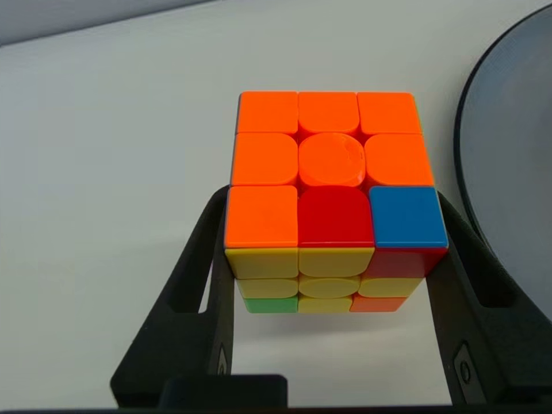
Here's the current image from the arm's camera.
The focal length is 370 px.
**Quick one: depth of the cube at <337, 240>? Don't use digits.**
ten centimetres

**Determine the physical width of the cube at <337, 240>. Don't use digits.**
six centimetres

